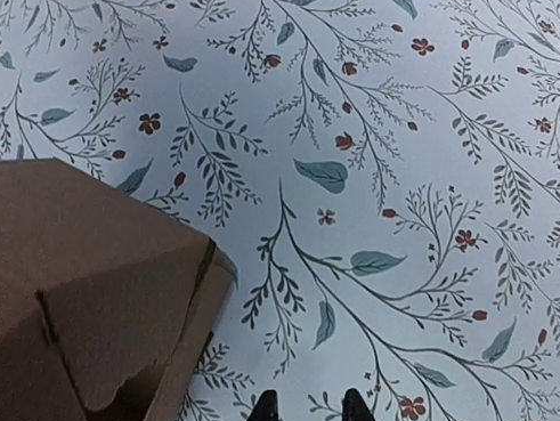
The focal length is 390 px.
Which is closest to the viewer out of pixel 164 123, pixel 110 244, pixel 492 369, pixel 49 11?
pixel 110 244

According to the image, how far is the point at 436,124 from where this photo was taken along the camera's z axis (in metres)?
0.237

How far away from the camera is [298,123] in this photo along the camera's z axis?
0.242 m

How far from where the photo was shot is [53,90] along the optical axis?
26.2 cm

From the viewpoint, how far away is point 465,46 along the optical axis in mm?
253

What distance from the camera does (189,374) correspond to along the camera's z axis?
0.195 meters

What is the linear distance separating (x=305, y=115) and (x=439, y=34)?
0.127 metres

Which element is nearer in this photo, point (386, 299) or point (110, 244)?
point (110, 244)

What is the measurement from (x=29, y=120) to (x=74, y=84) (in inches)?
1.84

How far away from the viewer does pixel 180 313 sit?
0.153 m

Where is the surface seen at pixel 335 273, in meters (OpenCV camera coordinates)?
(0.032, 0.036, 0.219)

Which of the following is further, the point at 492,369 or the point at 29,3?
the point at 29,3

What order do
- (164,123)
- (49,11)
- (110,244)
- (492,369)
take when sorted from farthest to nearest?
(49,11) → (164,123) → (492,369) → (110,244)

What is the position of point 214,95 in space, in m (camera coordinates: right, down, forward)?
(-0.044, -0.077, 0.251)

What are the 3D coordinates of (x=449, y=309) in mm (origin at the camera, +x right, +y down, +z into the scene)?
(99, 59, 209)

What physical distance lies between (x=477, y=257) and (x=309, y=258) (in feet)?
0.339

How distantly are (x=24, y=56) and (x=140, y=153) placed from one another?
0.169m

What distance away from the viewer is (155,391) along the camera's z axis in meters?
0.153

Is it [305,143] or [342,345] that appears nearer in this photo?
[342,345]

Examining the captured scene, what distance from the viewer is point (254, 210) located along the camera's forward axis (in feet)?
0.755

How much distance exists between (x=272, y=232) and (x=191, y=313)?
0.254ft

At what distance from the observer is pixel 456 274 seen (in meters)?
0.214

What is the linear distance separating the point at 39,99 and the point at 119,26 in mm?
86
